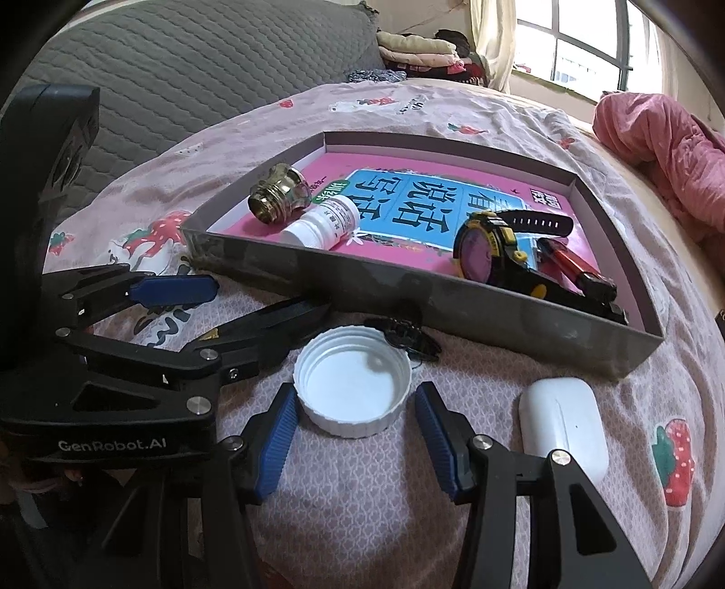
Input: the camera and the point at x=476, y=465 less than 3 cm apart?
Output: no
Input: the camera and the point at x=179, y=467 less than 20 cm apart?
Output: yes
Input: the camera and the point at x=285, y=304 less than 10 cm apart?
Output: no
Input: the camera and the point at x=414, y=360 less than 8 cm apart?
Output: no
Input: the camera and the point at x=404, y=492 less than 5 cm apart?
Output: no
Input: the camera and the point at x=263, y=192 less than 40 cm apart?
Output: yes
